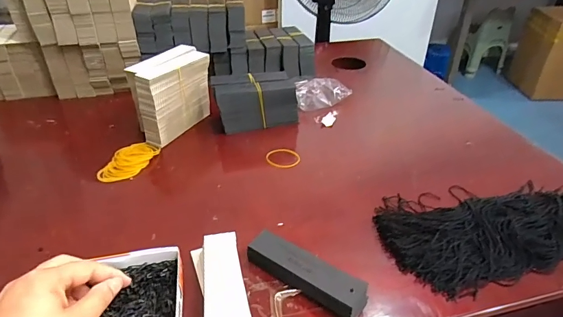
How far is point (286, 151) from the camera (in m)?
0.58
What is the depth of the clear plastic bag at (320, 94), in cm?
72.6
